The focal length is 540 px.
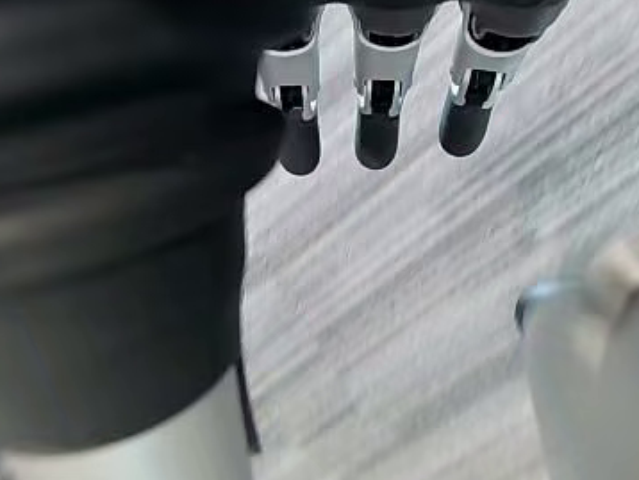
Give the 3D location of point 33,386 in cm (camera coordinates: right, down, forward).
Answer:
(-3.0, 1.5, 6.0)

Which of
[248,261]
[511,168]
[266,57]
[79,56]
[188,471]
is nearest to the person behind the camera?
[79,56]

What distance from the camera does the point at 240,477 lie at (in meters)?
0.080

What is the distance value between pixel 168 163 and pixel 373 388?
62.0cm

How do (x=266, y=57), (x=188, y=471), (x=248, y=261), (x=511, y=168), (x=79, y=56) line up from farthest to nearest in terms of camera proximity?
(x=248, y=261), (x=511, y=168), (x=266, y=57), (x=188, y=471), (x=79, y=56)

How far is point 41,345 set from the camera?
2.27 inches

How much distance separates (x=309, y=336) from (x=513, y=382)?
0.802 feet

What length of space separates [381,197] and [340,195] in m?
0.053

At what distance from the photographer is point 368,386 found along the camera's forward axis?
2.114ft

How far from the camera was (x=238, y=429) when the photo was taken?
0.079m

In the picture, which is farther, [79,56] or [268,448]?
[268,448]

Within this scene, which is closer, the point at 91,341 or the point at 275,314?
the point at 91,341

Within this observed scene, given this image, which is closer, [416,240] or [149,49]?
[149,49]

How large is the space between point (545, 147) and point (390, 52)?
1.469ft

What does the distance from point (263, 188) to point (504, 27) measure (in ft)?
1.950

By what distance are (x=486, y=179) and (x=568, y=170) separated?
3.18 inches

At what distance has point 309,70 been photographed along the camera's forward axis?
5.20 inches

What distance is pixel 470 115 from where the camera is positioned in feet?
0.560

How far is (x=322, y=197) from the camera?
0.654 metres

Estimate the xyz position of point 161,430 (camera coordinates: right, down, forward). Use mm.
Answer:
(-19, 22, 67)

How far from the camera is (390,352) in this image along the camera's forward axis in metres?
0.628

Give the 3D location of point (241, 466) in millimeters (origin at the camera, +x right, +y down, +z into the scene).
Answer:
(-11, 32, 80)

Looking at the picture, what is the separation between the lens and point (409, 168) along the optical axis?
1.954 feet
